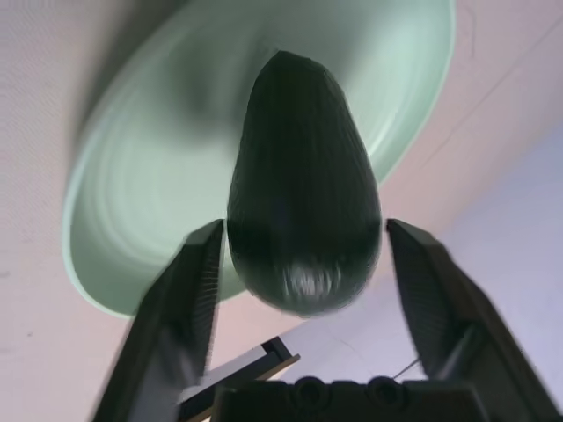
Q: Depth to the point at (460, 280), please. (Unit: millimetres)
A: 93
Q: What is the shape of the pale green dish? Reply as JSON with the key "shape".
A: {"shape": "oval"}
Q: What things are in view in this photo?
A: In view are a dark green pear-shaped object, a pale green dish, and a dark gripper with two fingers.
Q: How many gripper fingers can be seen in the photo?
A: Two gripper fingers can be seen.
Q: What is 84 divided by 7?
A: 84 divided by 7 is 12.
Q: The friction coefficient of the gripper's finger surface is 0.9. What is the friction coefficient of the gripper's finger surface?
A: The friction coefficient of the gripper's finger surface is 0.9.
